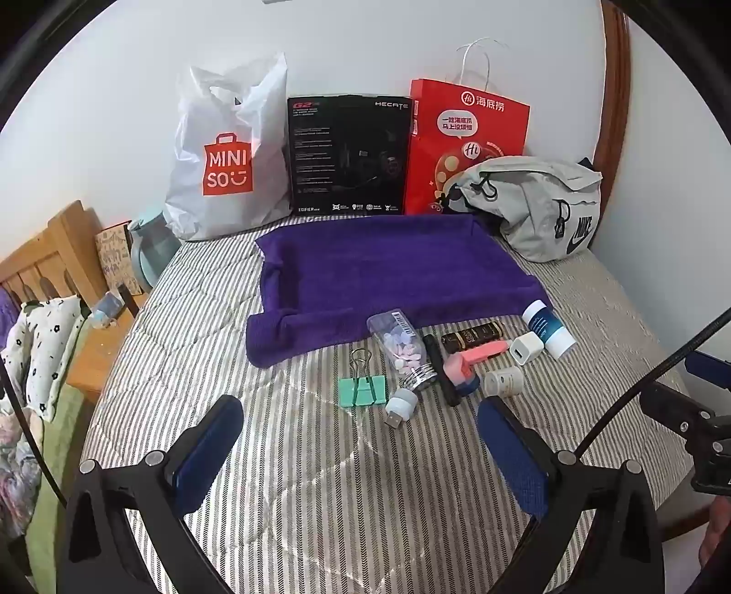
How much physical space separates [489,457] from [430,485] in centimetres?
6.0

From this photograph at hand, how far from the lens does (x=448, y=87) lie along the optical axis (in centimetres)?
32.3

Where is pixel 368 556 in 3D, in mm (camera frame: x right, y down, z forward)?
(5, 176, 151)

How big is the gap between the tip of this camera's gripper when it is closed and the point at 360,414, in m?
0.12

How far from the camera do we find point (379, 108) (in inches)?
14.48

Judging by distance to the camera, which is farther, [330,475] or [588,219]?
[588,219]

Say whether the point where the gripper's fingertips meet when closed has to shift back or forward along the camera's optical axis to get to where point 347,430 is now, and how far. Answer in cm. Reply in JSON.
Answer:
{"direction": "forward", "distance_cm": 9.7}

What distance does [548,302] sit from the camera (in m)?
0.34

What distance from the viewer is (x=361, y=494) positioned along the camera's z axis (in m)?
0.19

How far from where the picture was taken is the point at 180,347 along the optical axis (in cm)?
28.6

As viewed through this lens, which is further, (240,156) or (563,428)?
(240,156)

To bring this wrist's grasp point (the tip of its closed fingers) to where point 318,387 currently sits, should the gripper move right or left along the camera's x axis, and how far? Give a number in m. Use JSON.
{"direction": "left", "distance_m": 0.040}

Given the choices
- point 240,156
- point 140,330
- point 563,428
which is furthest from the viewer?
point 240,156

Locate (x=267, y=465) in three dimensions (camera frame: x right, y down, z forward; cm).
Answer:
(-7.8, 12.3, 20.1)

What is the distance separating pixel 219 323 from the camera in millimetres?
315

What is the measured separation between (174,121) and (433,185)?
1.799 ft

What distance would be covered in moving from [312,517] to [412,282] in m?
0.30

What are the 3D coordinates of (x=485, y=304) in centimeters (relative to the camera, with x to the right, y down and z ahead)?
(14.8, -1.5, 31.0)

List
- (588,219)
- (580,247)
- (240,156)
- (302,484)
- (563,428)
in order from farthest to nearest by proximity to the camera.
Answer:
(580,247) → (588,219) → (240,156) → (563,428) → (302,484)

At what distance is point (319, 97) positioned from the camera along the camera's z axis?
34.8 cm

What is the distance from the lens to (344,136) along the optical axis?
40.3 cm

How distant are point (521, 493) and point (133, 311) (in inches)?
30.82

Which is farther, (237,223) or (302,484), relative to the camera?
(237,223)

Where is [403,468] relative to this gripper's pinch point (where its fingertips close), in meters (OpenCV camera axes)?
(0.035, 0.088, 0.073)

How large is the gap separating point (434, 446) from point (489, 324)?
0.534 ft

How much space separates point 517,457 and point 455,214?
50.4 cm

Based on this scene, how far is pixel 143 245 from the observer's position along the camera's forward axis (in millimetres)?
421
